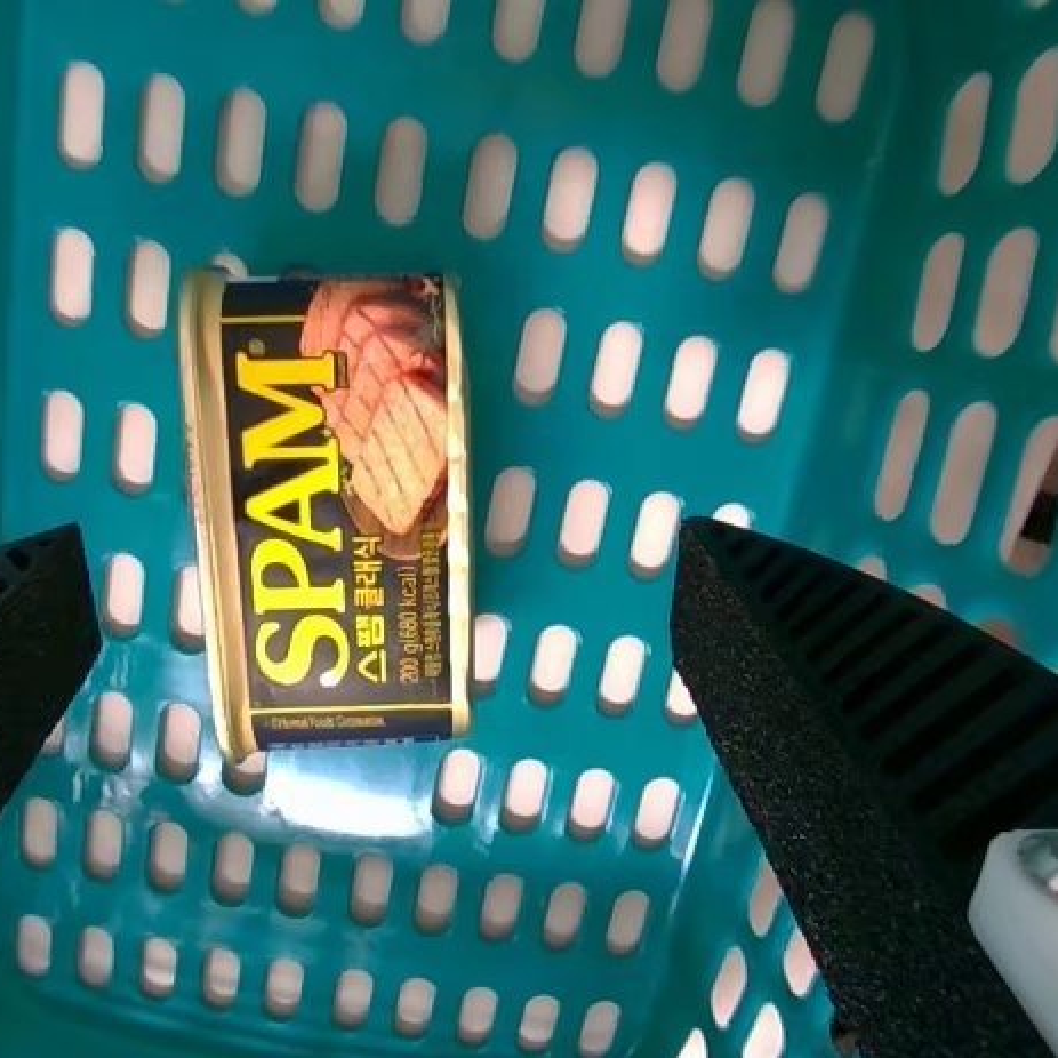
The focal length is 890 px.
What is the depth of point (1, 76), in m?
0.19
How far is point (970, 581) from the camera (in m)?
0.16
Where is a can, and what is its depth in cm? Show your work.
Location: (321, 382)
Endpoints: (317, 280), (342, 743)
Size in the image = sqrt((342 - 317)**2 + (743 - 280)**2) = 464 px
Physical size ~ 8.8 cm
Depth = focal length * physical size / size in the image = 890 * 8.8 / 464 = 16.9 cm
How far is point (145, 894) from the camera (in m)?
0.24
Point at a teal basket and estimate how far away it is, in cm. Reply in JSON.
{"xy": [810, 268], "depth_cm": 20.2}
